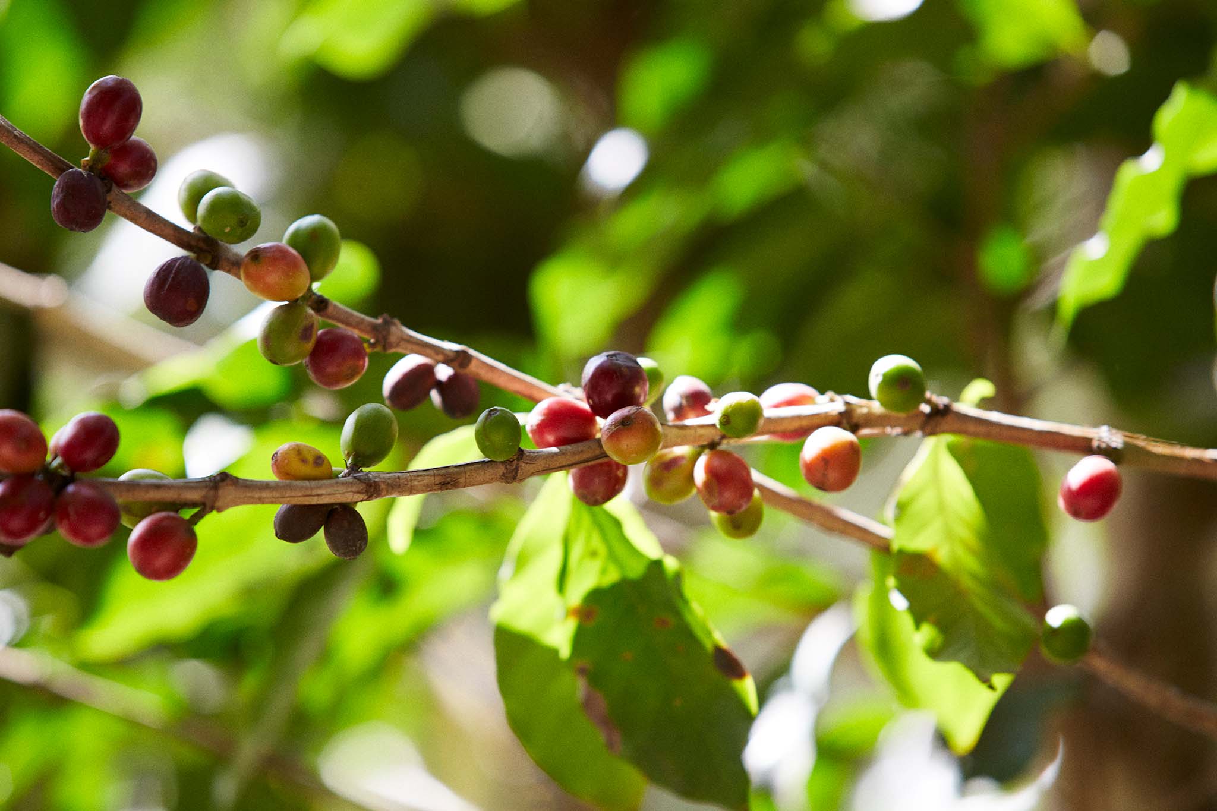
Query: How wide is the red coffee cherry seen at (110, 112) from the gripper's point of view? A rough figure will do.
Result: Approx. 0.01 meters.
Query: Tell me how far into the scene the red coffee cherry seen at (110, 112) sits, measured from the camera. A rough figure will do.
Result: Approx. 0.28 meters.
